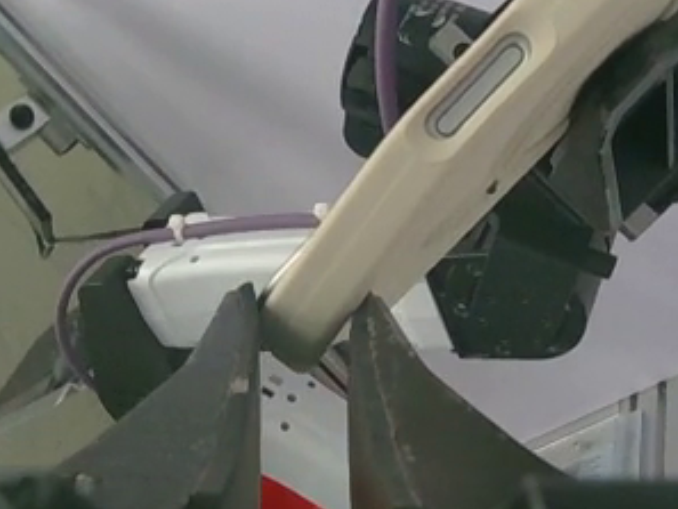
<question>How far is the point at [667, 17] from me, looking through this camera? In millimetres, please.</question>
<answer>Roughly 190 millimetres from the viewpoint.</answer>
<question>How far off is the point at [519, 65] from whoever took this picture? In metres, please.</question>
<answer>That's 0.139 metres.</answer>
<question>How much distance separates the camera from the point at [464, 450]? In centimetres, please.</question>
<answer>Looks like 8.4 centimetres.</answer>
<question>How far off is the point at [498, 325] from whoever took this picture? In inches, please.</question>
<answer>Roughly 14.2 inches.</answer>
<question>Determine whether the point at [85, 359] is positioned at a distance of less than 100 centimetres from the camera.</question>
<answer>Yes.</answer>
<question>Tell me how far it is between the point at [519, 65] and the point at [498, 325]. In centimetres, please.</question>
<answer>Looks like 23.3 centimetres.</answer>
